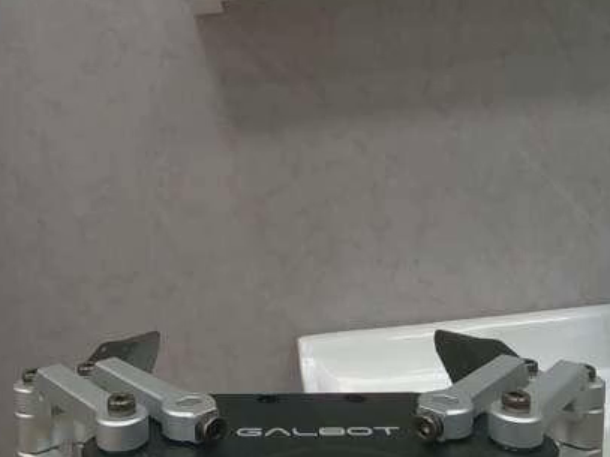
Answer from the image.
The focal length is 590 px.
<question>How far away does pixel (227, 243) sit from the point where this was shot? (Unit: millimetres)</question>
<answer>662 mm</answer>
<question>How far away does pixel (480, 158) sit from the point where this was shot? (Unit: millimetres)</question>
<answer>661 mm</answer>
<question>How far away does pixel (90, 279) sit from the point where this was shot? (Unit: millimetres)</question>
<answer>659 mm</answer>
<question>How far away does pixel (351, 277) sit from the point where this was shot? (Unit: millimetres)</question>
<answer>684 mm</answer>
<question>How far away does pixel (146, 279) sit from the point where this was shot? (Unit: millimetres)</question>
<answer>665 mm</answer>
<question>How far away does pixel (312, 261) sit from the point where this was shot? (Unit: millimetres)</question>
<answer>675 mm</answer>
